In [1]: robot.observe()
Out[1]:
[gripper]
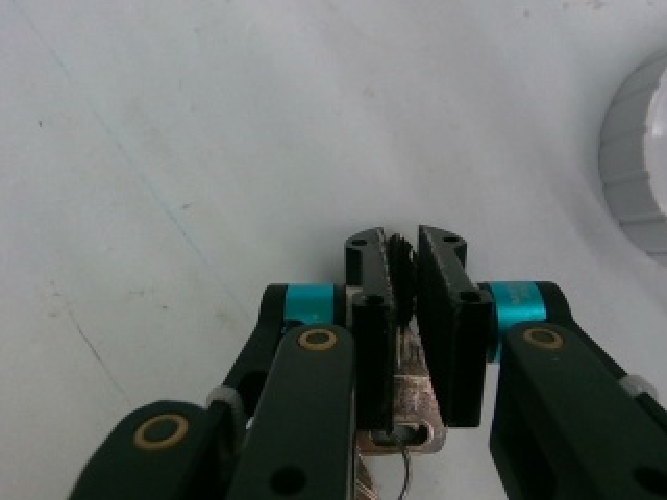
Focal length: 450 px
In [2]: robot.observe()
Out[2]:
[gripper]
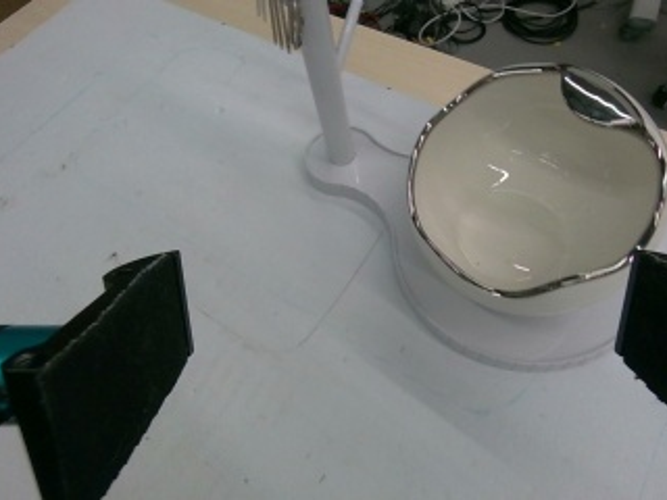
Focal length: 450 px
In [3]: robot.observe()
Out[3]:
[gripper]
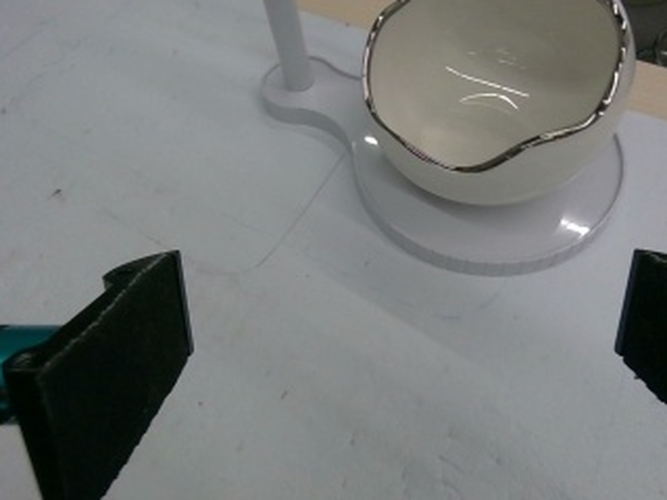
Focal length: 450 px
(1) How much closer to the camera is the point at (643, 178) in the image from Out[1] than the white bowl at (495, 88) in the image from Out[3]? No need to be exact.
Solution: 0.18 metres
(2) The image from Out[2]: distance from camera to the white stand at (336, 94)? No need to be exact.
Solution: 0.29 metres
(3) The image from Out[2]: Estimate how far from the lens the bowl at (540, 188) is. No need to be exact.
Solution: 0.28 metres
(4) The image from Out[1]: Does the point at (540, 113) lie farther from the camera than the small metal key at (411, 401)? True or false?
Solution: True
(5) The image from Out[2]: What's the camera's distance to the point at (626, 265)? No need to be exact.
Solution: 0.20 metres
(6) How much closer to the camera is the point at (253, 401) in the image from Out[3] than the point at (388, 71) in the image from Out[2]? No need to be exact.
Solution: 0.18 metres
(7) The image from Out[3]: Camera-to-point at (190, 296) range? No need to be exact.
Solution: 0.27 metres
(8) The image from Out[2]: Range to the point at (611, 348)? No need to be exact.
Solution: 0.26 metres
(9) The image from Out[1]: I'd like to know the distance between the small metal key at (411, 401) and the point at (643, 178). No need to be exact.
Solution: 0.07 metres
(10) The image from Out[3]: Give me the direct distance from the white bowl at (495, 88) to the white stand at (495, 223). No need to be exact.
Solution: 0.09 metres
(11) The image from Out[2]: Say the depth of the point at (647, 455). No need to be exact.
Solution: 0.24 metres
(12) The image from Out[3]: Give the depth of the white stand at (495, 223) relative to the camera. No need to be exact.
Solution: 0.26 metres
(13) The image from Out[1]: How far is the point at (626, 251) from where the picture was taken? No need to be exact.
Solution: 0.11 metres
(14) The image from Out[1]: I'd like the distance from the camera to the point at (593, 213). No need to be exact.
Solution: 0.11 metres
